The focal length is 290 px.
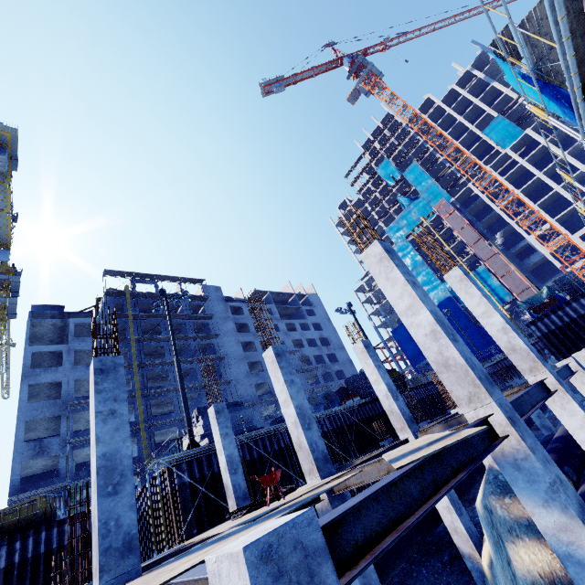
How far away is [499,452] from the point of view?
4.93 meters

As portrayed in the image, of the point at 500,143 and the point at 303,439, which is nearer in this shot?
the point at 303,439

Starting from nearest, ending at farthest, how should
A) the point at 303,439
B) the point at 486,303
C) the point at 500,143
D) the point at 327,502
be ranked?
the point at 327,502, the point at 303,439, the point at 486,303, the point at 500,143

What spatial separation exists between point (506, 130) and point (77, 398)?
84.3m

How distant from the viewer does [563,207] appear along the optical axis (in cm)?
5231

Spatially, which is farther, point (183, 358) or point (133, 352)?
point (183, 358)

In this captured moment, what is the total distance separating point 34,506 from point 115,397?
1856cm

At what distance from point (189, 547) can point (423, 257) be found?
67836mm

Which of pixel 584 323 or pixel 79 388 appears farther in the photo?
pixel 79 388

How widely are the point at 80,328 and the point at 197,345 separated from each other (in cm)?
1632

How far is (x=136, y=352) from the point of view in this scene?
41.0 m

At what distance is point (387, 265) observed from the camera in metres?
6.77

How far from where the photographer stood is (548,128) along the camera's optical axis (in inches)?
2149

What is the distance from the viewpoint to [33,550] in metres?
15.4

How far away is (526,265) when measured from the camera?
172 feet

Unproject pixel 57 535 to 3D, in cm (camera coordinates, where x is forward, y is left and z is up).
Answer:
(1620, 1304, -1344)

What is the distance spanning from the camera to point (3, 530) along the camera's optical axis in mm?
16344

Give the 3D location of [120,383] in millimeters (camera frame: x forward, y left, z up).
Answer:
(6574, 3873, -2044)

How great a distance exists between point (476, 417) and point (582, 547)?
193 cm

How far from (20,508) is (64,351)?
23.4m

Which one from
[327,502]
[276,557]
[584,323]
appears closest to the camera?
[276,557]

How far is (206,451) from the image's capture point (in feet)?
50.7

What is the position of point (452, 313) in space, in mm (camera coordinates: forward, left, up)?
(59656, -32531, -4195)
